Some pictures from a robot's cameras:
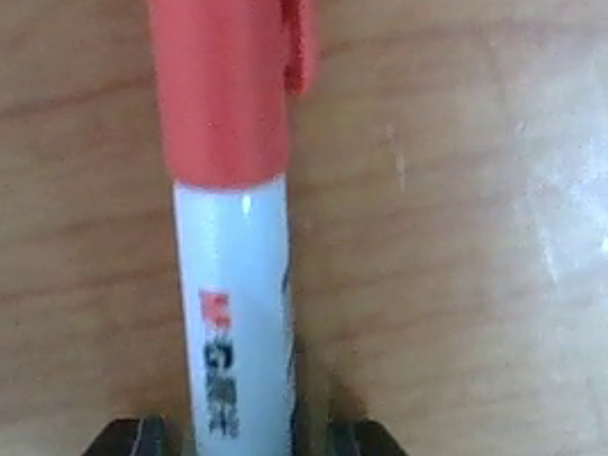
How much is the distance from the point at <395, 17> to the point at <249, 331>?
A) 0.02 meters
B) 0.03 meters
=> B
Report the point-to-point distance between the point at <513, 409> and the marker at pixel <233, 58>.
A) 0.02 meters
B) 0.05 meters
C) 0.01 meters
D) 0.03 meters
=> B
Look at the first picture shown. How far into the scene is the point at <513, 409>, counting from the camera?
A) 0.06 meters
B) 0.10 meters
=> B
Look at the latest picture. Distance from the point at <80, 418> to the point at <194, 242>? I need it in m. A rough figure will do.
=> 0.03 meters
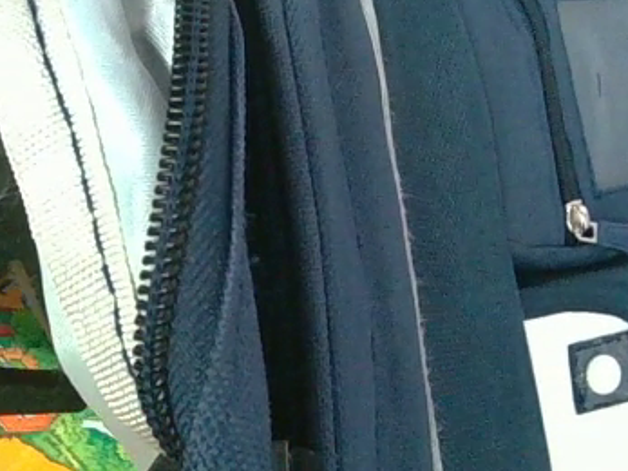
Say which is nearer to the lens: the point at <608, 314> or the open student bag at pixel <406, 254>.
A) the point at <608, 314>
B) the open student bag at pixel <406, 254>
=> B
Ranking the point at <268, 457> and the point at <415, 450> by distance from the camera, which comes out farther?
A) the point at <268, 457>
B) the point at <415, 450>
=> B
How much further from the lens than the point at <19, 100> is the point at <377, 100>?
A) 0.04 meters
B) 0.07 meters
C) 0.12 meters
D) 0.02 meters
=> B
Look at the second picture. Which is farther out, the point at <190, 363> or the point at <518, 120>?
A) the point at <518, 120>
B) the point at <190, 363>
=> A
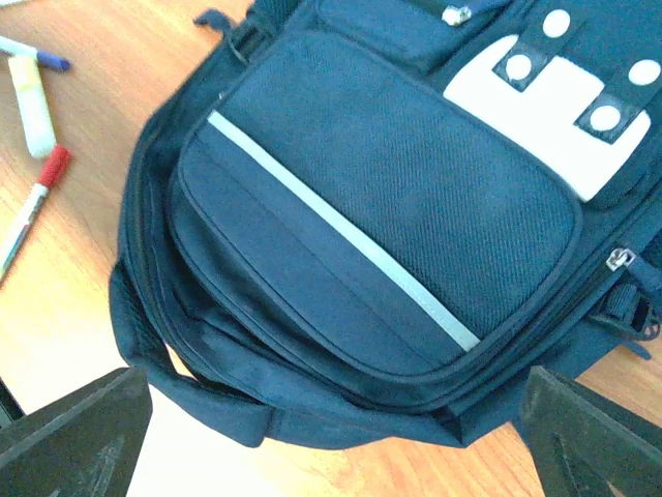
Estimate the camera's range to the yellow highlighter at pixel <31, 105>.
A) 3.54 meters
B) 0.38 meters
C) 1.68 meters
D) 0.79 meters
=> B
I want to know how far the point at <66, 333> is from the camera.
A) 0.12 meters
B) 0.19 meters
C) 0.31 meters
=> C
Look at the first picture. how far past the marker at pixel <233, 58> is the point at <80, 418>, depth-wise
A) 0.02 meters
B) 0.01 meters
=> A
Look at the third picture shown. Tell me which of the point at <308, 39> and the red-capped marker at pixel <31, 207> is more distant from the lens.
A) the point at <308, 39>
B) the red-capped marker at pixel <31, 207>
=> B
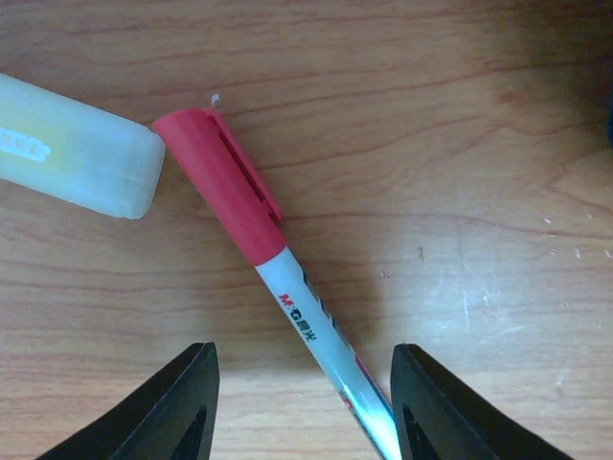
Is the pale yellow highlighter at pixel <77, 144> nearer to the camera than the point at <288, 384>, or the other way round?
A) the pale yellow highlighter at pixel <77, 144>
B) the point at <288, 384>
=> A
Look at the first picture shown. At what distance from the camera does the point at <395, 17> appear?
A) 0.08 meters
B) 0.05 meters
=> A
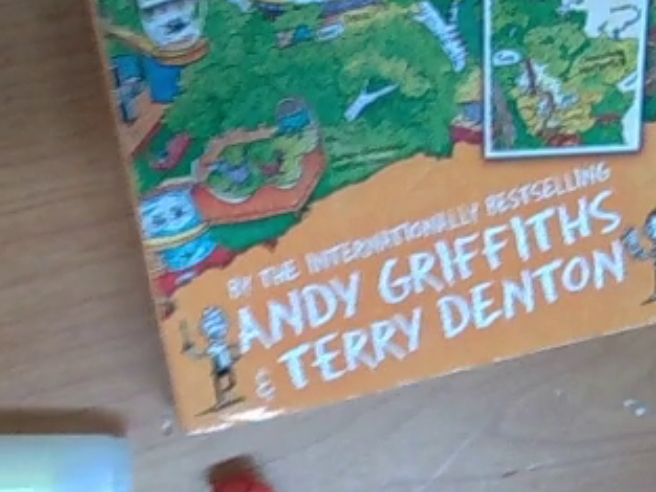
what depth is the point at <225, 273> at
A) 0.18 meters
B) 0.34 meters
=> A
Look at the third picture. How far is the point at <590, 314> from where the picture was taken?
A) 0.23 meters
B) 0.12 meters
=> A
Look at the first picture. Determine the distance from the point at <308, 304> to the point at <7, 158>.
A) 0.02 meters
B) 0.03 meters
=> B
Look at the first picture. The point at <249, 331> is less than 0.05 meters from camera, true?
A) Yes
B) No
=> B
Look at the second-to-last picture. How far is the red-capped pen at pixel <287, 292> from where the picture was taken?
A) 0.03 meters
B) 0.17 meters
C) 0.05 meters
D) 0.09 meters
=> D
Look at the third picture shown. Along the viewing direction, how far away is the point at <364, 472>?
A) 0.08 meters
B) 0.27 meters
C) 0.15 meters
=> B
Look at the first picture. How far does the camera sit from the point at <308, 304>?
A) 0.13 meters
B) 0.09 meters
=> B
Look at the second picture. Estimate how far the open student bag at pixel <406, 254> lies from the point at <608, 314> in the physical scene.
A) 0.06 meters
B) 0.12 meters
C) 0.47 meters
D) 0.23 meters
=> B
